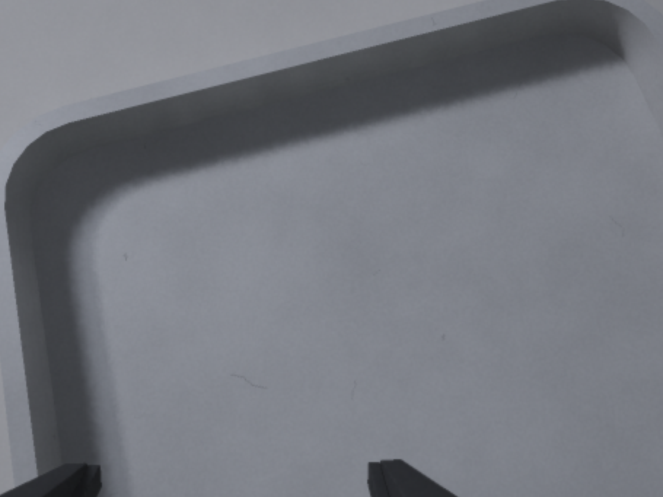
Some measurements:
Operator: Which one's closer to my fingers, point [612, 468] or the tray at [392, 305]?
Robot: the tray
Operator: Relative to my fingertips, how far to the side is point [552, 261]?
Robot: right: 83 mm
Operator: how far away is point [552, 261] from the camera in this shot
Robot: approx. 190 mm
